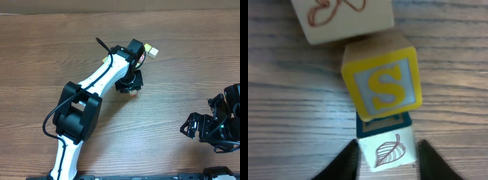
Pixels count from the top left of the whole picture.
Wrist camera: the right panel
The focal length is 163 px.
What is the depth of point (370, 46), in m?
0.071
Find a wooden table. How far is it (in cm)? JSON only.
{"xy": [486, 100], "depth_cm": 12.3}
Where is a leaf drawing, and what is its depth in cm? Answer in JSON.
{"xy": [387, 150], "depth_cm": 8.8}
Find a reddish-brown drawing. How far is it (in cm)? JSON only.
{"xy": [311, 18], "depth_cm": 5.1}
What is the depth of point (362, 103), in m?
0.070
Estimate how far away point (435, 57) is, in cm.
9.8
